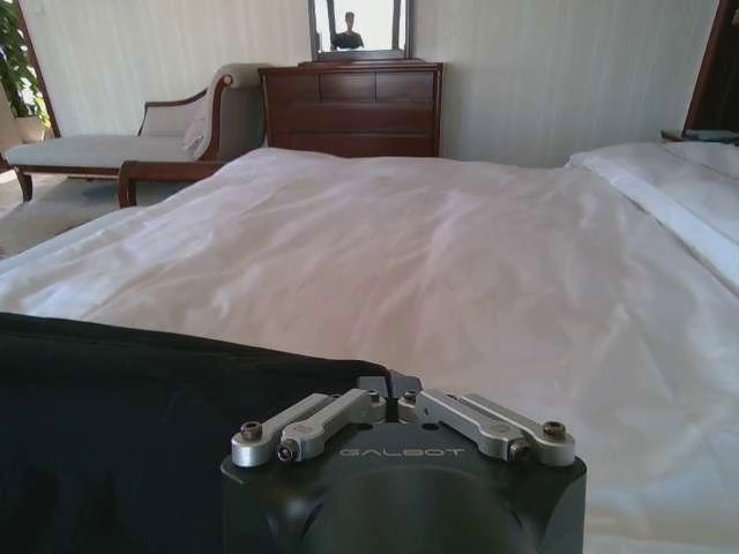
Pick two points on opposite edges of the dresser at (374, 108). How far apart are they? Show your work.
Real span ≈ 109.4 cm
Edge pixels: (266, 108), (440, 108)
Span in pixels = 440 - 266 = 174 px
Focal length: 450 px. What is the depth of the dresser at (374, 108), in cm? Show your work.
Depth = focal length · real span / span in pixels = 450 · 109.4 / 174 = 282.9 cm
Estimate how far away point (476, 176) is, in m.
1.200
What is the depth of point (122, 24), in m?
3.288
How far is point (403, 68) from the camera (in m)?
2.631
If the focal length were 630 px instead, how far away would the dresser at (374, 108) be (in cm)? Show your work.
Depth = focal length · real span / span in pixels = 630 · 109.4 / 174 = 396.1 cm
